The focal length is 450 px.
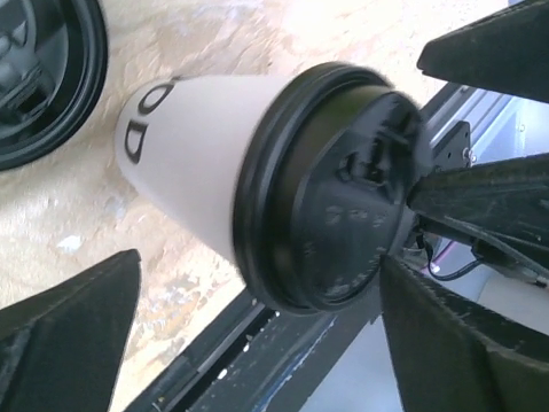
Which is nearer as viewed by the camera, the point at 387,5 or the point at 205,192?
the point at 205,192

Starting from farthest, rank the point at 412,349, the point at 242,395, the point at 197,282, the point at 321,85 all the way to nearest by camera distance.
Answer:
the point at 242,395
the point at 197,282
the point at 321,85
the point at 412,349

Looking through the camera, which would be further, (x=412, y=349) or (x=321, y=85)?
(x=321, y=85)

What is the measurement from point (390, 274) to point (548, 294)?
661mm

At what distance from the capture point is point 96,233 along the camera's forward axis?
0.215 metres

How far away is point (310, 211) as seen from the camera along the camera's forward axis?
0.434 feet

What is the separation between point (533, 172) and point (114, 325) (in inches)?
4.78

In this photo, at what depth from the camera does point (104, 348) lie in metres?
0.120

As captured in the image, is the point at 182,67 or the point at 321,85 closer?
the point at 321,85

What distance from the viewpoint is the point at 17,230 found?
189mm

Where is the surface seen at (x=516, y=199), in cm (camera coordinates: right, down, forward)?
(6.8, -0.2, 12.3)

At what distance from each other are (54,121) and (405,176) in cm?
13.5

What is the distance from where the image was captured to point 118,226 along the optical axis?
223 mm

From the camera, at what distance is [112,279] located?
0.125 metres

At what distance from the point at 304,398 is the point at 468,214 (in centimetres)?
30.6

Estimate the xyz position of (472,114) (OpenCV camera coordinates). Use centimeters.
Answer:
(22.7, -10.5, 50.0)

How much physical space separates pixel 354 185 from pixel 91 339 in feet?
0.286

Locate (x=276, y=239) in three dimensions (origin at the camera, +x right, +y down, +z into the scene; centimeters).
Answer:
(0.1, 1.0, 13.4)

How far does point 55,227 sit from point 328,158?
0.135 metres

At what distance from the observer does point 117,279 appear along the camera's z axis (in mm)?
129

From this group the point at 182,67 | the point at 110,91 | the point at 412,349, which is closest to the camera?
the point at 412,349

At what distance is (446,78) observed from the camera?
181 mm

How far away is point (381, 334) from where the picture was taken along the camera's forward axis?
1.545 ft
